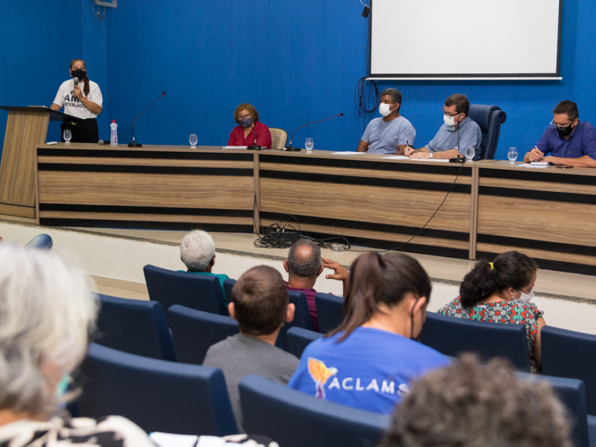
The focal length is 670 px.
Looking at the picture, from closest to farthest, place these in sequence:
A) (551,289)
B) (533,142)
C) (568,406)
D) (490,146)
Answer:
1. (568,406)
2. (551,289)
3. (490,146)
4. (533,142)

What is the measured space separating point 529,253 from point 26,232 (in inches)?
159

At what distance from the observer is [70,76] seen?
323 inches

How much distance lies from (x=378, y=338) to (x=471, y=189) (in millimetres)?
3330

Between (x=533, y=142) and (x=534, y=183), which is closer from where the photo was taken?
(x=534, y=183)

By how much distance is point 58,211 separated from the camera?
5704mm

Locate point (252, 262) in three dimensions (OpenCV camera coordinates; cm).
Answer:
(-33, 28, 479)

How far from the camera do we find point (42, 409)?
2.84 ft

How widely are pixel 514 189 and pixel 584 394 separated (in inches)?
120

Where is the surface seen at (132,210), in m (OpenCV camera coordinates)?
(-1.40, -0.11, 5.66)

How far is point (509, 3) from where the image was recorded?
20.3 ft

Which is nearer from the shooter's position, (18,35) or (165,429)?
(165,429)

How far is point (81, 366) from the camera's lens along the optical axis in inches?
64.4

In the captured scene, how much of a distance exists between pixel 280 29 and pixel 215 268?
12.6ft

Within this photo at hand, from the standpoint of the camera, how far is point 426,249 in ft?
15.9

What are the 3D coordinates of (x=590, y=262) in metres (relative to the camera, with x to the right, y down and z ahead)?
(1.86, 0.25, 4.21)

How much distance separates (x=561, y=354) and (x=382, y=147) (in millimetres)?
3860

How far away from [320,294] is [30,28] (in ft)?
21.6

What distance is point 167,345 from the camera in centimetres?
238

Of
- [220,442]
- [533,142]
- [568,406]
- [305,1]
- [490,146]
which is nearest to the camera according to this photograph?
[220,442]

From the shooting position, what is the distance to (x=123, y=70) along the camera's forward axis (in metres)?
8.80

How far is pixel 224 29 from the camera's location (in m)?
8.09

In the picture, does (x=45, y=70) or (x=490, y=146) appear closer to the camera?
(x=490, y=146)
